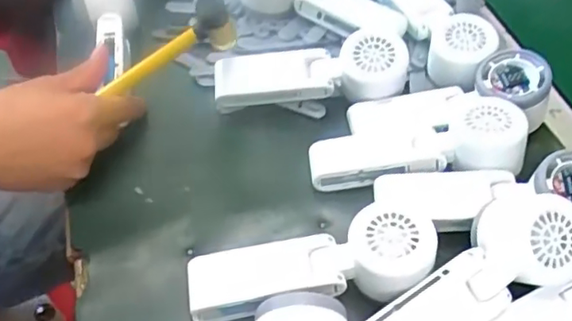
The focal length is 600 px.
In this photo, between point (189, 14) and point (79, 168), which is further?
point (189, 14)

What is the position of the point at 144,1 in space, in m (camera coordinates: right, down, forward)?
(-0.156, -0.175, 0.657)

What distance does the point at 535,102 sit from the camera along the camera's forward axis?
1.583 ft

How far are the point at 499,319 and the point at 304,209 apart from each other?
16.3 centimetres

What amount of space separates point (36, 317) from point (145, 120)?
849 mm

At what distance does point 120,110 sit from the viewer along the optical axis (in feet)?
1.573

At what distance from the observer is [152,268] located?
0.428m

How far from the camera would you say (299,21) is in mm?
581

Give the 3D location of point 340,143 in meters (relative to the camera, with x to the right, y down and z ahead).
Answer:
(0.044, -0.014, 0.484)

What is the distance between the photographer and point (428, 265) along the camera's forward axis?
0.384 metres

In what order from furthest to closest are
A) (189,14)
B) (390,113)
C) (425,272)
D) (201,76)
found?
(189,14) → (201,76) → (390,113) → (425,272)

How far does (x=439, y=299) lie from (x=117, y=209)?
0.247 m

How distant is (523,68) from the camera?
0.503m

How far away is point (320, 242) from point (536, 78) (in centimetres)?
24.2

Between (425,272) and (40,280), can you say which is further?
(40,280)

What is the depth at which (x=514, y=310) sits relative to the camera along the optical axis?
386 mm

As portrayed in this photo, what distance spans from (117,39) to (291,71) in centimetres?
15.6

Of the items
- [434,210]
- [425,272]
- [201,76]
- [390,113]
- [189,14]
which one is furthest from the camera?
[189,14]

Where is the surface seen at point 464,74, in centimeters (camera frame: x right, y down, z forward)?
(15.6, -7.5, 52.2)

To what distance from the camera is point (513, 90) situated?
0.492m

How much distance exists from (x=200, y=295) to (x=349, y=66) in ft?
0.774

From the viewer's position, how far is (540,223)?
1.230 feet
